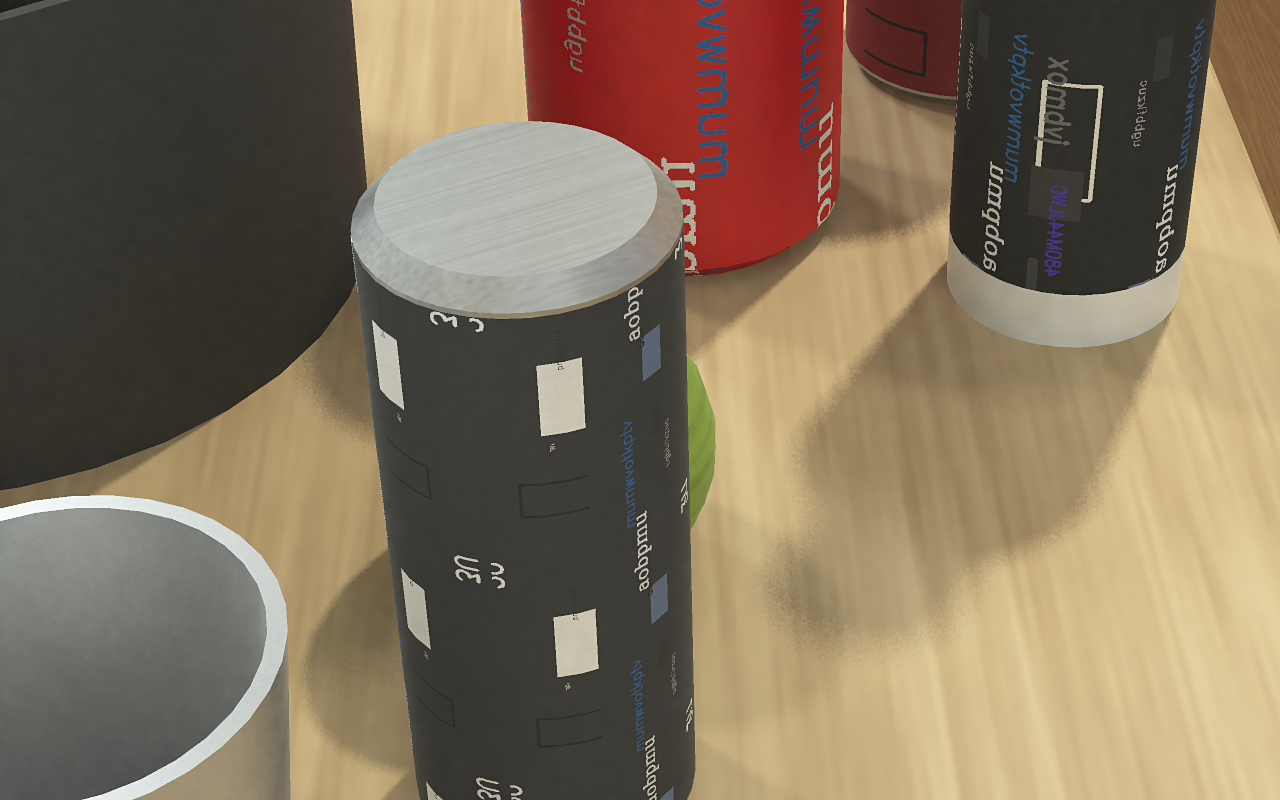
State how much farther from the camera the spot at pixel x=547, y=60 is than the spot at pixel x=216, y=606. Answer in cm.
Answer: About 19.6 cm
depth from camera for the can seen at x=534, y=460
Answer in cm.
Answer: About 39.1 cm
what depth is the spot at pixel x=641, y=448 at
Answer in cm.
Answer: About 40.0 cm
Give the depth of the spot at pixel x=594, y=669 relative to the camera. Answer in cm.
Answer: About 42.1 cm
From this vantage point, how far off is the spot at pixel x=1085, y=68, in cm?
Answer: About 53.4 cm
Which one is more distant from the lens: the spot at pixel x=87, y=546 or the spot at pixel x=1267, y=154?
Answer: The spot at pixel x=1267, y=154
